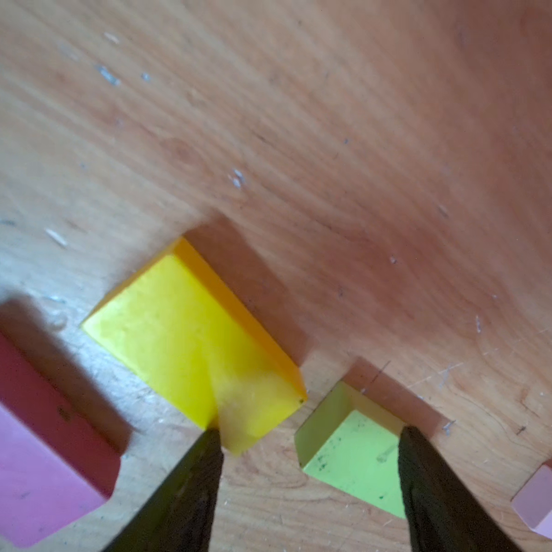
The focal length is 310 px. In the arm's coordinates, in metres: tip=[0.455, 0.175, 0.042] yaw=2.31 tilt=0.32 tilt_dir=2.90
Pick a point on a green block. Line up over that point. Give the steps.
Green block: at (347, 438)
Where the gripper would land: (297, 393)
Gap right in the image: about 0.015 m
Gap up in the image: about -0.011 m
Image right, in the arm's axes = (cos(yaw), sin(yaw)) = (cos(2.31), sin(2.31)) = (-0.674, 0.739)
Image up, in the arm's axes = (-sin(yaw), cos(yaw)) = (-0.739, -0.674)
Move = gap right * image right + gap up * image up = 0.015 * (-0.674, 0.739) + (-0.011) * (-0.739, -0.674) = (-0.002, 0.018) m
Target = tip + move = (0.455, 0.175) + (-0.002, 0.018) = (0.453, 0.193) m
Length of the move = sqrt((-0.002)^2 + 0.018^2) = 0.018 m
Lined up already (within 0.02 m)? 0.018 < 0.02, so yes
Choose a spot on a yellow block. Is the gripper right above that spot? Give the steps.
Yellow block: at (172, 323)
Where the gripper would land: (297, 393)
Gap right in the image: about -0.037 m
Gap up in the image: about 0.039 m
Image right, in the arm's axes = (cos(yaw), sin(yaw)) = (cos(2.31), sin(2.31)) = (-0.674, 0.739)
Image up, in the arm's axes = (-sin(yaw), cos(yaw)) = (-0.739, -0.674)
Move = gap right * image right + gap up * image up = -0.037 * (-0.674, 0.739) + 0.039 * (-0.739, -0.674) = (-0.004, -0.054) m
Target = tip + move = (0.455, 0.175) + (-0.004, -0.054) = (0.451, 0.121) m
Length of the move = sqrt((-0.004)^2 + (-0.054)^2) = 0.054 m
Lined up (within 0.02 m)? 0.054 >= 0.02, so no
